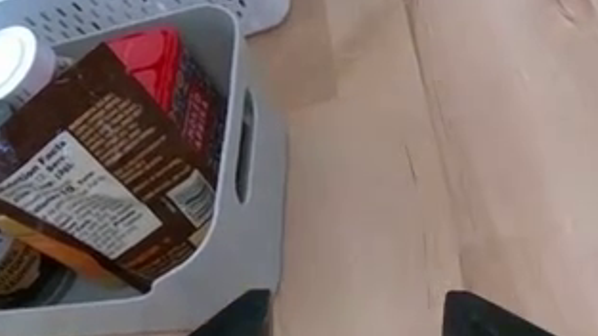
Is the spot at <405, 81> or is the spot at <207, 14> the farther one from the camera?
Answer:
The spot at <405, 81>
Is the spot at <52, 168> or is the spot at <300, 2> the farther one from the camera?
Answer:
The spot at <300, 2>
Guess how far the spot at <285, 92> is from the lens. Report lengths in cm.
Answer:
36.3 centimetres
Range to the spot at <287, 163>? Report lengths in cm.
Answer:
33.6 centimetres
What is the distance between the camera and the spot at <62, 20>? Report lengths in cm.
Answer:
36.9 centimetres
